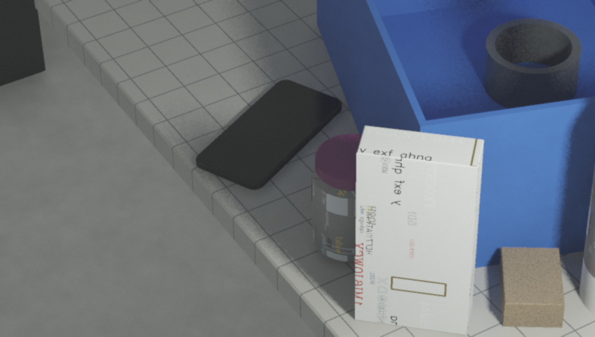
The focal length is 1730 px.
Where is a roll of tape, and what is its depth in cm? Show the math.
Position in the image: (531, 48)
Edges: (485, 61), (579, 67)
Size in pixels = √((579 − 485)² + (67 − 61)²) = 94 px
True size ≈ 9.1 cm
Distance from the camera = focal length × true size ÷ size in pixels = 1730 × 9.1 ÷ 94 = 167.5 cm
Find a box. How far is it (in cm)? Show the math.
Position in the image: (417, 228)
Edges: (355, 226), (477, 234)
Size in pixels = √((477 − 355)² + (234 − 226)²) = 122 px
True size ≈ 9.9 cm
Distance from the camera = focal length × true size ÷ size in pixels = 1730 × 9.9 ÷ 122 = 140.4 cm
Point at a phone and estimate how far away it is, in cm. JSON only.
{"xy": [269, 134], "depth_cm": 167.5}
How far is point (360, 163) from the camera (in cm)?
137.7
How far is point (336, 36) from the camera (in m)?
1.73
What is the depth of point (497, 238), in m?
1.52
